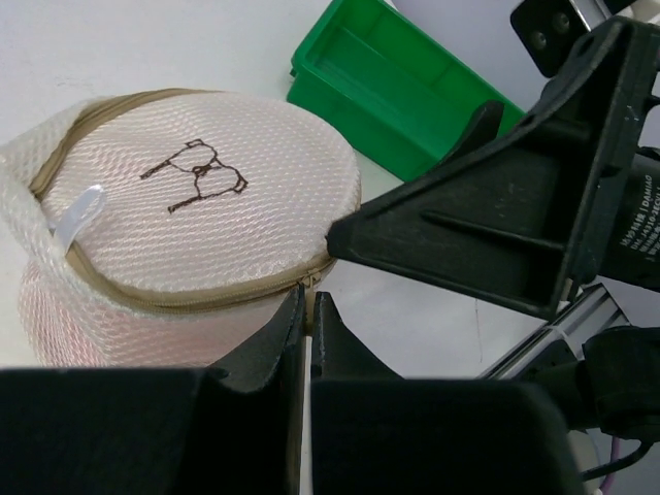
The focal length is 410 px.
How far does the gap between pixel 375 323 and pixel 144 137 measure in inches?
10.22

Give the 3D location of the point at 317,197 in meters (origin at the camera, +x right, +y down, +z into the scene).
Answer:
(-0.005, -0.024, 0.186)

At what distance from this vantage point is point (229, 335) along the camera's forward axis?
0.169 metres

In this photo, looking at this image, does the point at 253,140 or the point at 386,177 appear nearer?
the point at 253,140

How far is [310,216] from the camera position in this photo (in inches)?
7.07

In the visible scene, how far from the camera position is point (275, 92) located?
45.7 centimetres

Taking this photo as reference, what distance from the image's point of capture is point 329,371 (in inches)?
3.03

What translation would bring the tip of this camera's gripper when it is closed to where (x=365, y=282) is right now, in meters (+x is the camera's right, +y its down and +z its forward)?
(0.042, 0.013, 0.247)

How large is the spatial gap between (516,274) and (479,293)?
0.016 m

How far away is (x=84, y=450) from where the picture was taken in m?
0.030

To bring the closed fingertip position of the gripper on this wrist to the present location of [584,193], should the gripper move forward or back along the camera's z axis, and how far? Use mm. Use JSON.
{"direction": "back", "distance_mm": 19}

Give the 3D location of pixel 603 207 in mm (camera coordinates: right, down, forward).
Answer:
(98, -15, 142)

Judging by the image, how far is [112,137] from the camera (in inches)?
7.65

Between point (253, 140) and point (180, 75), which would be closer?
point (253, 140)

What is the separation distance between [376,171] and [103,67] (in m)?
0.296

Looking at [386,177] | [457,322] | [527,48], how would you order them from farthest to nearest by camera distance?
[386,177] → [457,322] → [527,48]

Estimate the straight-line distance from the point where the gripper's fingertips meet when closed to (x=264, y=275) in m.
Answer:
0.025

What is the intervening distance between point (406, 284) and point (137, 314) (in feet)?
1.004

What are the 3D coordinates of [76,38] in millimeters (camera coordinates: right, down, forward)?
(-227, -191, 361)

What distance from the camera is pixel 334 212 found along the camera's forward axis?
18.2 cm

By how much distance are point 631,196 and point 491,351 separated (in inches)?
12.52

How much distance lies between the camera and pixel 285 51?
0.500 m

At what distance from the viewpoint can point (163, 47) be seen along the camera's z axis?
1.330 feet

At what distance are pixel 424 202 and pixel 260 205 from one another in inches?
2.95

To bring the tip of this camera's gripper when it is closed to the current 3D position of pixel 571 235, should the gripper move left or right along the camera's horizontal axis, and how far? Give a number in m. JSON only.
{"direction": "right", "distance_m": 0.085}

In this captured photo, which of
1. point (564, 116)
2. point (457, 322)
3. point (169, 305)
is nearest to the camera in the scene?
point (564, 116)

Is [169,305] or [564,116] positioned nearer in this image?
[564,116]
